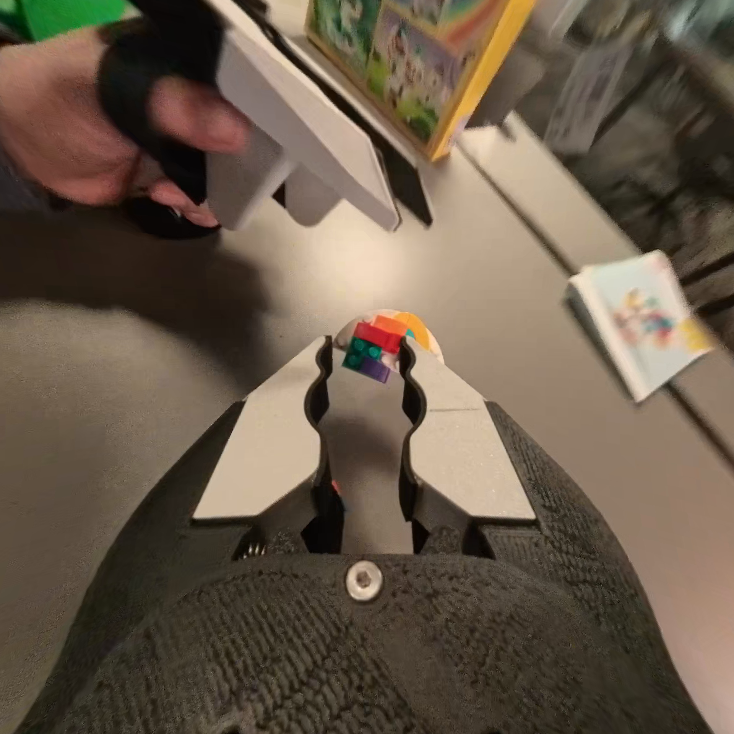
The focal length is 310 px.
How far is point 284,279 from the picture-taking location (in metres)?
0.20

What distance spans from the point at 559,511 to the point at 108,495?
16.1 cm

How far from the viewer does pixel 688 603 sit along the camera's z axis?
212 millimetres

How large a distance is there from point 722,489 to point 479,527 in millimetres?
371

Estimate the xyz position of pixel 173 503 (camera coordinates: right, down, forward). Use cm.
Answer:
(-4.2, 2.9, 6.6)

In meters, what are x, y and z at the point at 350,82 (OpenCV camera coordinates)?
(-0.017, -0.298, 0.322)

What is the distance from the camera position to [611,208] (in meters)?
2.20

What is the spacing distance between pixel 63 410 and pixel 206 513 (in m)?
0.12

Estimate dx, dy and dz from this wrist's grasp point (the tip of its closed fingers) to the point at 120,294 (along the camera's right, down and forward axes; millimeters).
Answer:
(-128, -24, 7)

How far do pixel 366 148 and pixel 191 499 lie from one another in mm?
106

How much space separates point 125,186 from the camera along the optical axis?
0.482 feet

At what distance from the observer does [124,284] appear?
16.3cm

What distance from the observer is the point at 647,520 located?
0.750 ft

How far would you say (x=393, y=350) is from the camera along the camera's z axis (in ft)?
0.48

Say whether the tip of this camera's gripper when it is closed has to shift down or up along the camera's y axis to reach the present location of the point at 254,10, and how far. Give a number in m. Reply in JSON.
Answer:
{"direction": "up", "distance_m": 0.131}

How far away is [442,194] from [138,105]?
263 millimetres

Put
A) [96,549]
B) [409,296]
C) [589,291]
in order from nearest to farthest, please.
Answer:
[96,549] < [409,296] < [589,291]

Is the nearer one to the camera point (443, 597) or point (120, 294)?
point (443, 597)

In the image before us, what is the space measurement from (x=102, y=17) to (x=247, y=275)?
187 millimetres

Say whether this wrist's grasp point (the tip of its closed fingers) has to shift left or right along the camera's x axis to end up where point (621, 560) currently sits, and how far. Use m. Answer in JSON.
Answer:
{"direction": "right", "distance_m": 0.047}

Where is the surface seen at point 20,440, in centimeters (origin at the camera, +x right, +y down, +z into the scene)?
(-14.0, 3.0, 12.4)

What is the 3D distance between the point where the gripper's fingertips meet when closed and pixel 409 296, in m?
0.10

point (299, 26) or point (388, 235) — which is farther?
point (299, 26)

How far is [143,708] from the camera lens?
38 millimetres

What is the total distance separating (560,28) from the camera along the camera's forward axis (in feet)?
11.93

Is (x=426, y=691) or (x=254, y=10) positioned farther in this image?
(x=254, y=10)

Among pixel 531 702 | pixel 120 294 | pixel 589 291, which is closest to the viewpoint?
pixel 531 702
